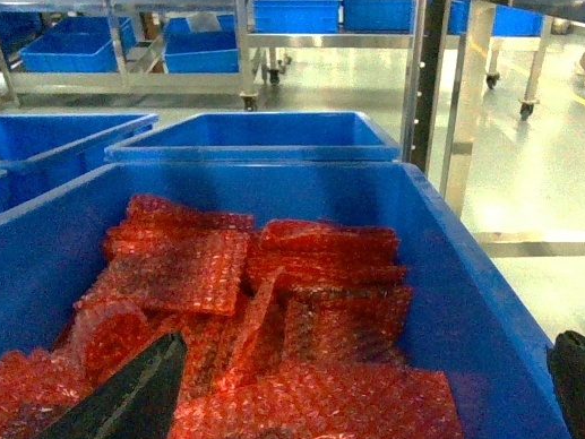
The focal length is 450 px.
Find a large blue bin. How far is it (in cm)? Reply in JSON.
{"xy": [216, 136], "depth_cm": 94.2}
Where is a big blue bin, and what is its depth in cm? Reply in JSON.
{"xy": [465, 306], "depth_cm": 26.0}
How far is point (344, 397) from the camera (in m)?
0.253
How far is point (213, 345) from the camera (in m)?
0.336
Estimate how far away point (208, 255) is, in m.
0.423
